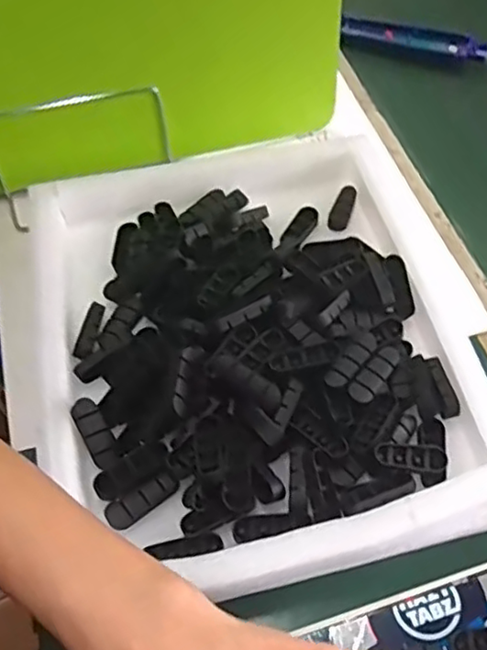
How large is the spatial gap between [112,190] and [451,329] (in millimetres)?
299

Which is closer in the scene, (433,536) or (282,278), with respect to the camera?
(433,536)

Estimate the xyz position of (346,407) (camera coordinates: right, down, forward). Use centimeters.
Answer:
(6.6, 5.3, 39.8)

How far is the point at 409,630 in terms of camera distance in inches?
13.40

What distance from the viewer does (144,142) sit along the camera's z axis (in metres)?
0.626

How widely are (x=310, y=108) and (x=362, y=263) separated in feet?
1.183

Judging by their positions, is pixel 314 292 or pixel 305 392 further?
pixel 314 292

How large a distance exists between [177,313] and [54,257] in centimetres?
12.3

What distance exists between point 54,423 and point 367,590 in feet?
0.721

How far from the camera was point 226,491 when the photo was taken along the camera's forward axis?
36.7cm

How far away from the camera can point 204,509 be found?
0.371m

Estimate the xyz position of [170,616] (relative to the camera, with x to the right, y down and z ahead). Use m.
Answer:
(-0.033, 0.131, 0.275)

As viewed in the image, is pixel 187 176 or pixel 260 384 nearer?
pixel 260 384

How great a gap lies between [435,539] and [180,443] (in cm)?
17.0

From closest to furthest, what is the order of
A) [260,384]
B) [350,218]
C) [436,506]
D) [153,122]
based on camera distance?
1. [436,506]
2. [260,384]
3. [350,218]
4. [153,122]

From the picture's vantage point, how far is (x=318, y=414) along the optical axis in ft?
1.324

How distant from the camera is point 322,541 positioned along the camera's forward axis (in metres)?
0.344

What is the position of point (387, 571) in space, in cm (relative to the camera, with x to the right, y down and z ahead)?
(9.0, 15.4, 37.1)

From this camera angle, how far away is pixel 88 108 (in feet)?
1.883

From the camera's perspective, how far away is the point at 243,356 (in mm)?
429

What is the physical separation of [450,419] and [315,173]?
0.862ft

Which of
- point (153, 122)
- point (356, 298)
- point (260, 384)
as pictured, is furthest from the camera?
point (153, 122)

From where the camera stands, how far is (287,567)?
33.8 centimetres
